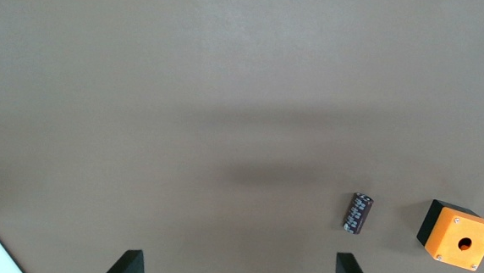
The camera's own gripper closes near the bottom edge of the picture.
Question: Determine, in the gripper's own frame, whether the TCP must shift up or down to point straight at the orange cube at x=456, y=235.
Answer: Down

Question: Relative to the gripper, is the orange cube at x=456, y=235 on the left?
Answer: No

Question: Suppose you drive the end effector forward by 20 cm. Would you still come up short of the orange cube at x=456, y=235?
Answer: Yes

